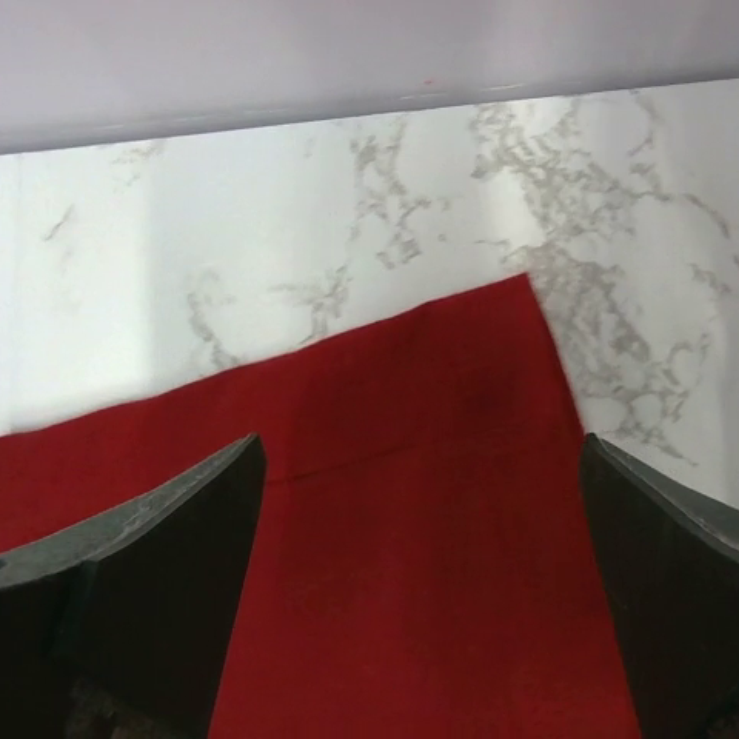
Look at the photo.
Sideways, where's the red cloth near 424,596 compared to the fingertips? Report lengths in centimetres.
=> Right: 0.1 centimetres.
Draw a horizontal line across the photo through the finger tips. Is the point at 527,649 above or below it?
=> Below.
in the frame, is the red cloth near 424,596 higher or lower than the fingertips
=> Lower.
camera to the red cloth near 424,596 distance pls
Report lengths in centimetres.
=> Approximately 16.4 centimetres.
